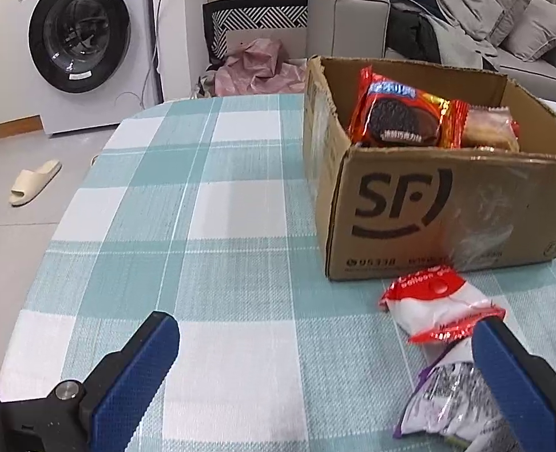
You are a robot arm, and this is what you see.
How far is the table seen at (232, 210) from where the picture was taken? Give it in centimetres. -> I'd say 35.9 cm.
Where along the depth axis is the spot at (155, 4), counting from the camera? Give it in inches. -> Somewhere near 51.9 in.
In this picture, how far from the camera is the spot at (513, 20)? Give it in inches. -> The spot at (513, 20) sits about 48.2 in away.
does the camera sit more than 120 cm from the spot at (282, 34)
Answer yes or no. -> yes
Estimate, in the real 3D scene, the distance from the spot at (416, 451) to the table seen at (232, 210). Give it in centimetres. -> About 27.5 cm, straight-line.
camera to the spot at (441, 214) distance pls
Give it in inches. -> Looks like 9.1 in.
